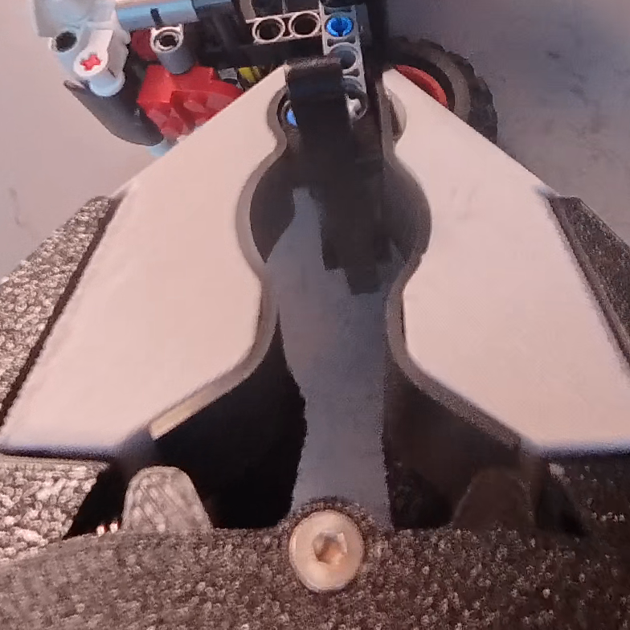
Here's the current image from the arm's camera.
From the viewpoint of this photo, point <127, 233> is 9.1 cm away.
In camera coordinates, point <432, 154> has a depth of 10.1 cm.
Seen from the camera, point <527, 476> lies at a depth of 6.8 cm.
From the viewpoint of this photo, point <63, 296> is 8.4 cm away.
